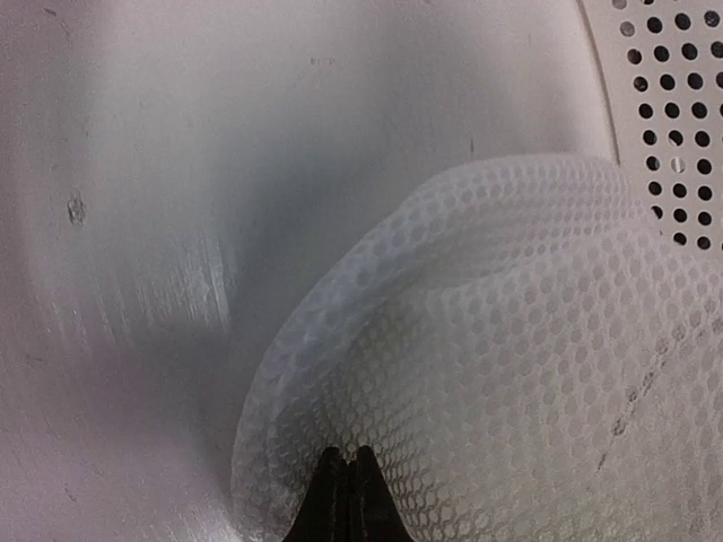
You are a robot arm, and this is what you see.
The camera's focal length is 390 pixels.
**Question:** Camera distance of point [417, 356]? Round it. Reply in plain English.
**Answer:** The camera is 0.10 m from point [417, 356].

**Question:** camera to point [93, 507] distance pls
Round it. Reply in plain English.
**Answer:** I'd say 0.07 m.

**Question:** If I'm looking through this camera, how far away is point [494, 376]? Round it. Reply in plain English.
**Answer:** 0.11 m.

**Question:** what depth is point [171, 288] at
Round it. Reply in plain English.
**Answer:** 0.07 m from the camera.

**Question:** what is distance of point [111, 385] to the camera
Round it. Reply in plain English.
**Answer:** Its depth is about 0.07 m.

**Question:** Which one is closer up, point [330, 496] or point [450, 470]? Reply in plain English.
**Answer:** Looks like point [330, 496].

